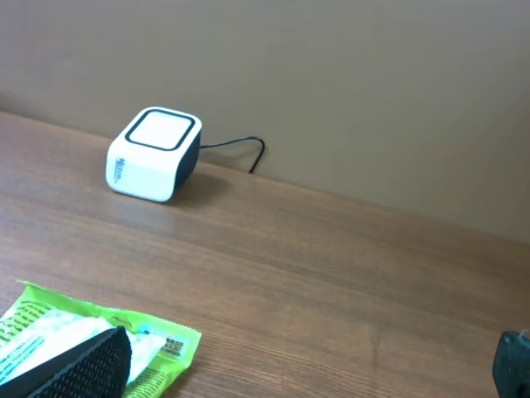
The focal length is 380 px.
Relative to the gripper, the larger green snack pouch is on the left.
